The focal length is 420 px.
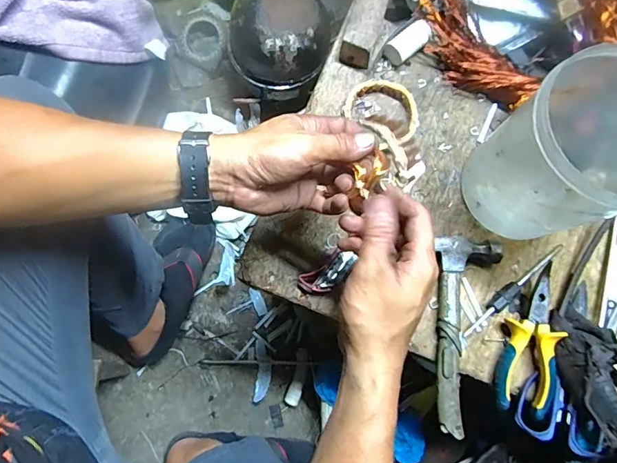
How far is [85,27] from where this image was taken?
548mm

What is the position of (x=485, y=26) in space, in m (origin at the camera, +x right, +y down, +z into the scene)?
(0.214, -0.249, 0.515)

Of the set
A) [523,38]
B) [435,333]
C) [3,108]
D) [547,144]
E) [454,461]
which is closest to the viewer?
[3,108]

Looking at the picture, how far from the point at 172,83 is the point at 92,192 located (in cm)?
62.0

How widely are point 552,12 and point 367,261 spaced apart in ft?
1.39

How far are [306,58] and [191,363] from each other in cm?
57.1

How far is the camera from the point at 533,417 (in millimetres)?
437

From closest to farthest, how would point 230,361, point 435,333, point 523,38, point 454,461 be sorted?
1. point 435,333
2. point 523,38
3. point 454,461
4. point 230,361

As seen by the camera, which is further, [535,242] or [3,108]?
[535,242]

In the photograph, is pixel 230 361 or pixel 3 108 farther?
pixel 230 361

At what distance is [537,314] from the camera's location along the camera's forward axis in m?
0.45

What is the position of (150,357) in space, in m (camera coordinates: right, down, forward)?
(-0.280, 0.224, 0.739)

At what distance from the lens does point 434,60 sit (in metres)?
0.53

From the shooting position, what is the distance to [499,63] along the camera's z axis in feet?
1.65

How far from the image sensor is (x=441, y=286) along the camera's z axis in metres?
0.47

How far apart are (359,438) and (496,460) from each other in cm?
44.5

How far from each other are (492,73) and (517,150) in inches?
6.35

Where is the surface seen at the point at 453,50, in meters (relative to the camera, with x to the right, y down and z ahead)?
(0.174, -0.217, 0.509)

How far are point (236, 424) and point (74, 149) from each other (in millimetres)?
593

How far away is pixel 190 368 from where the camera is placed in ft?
2.47

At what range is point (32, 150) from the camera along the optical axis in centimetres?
29.6

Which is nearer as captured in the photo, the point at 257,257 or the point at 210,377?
the point at 257,257

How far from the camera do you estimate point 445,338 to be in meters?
0.45
